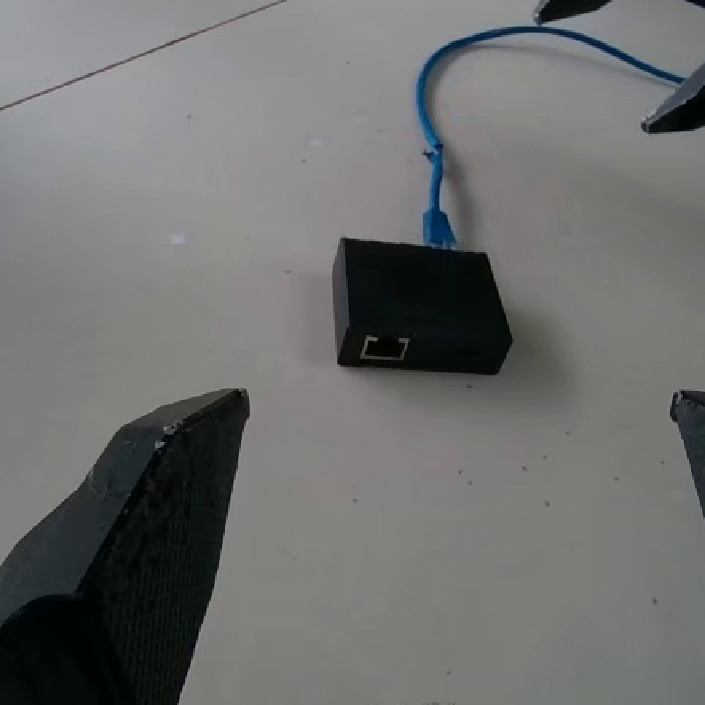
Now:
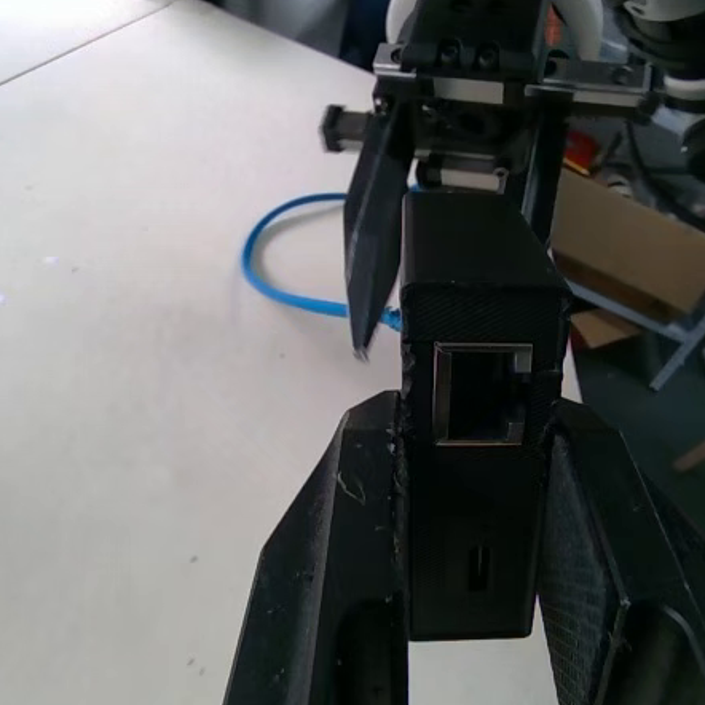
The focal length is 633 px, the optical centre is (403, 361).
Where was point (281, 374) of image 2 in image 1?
[548, 252]
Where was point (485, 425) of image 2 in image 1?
moved
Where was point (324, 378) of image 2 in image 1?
[592, 264]
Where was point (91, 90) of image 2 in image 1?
out of view
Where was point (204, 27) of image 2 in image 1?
out of view
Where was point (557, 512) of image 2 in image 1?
on the gripper
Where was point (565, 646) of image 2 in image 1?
on the gripper
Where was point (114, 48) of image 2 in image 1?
out of view
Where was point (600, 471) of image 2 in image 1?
on the gripper
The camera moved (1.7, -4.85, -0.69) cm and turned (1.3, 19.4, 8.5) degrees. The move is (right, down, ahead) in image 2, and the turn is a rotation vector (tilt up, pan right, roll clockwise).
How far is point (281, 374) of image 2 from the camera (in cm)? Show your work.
Match in image 1: (548, 252)
Lens distortion: small
With the camera's turn undone = (548, 252) rotated by (-1.3, -19.4, -8.5) degrees = (315, 264)
Disparity in y = 264 − 374 = -110 px
Pixels from centre = 264 − 361 = -97 px
Depth = (focal length × move down − pixels from centre × move ahead) / disparity = (633 × (-4.85) − (-97) × (-0.69)) / (-110) = (-3070.05 − 66.93) / (-110) = -3136.98 / (-110) = 28.5 cm
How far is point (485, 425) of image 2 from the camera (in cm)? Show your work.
Match in image 1: it moved, so can't triangulate
Depth by eye ≈ 8.4 cm
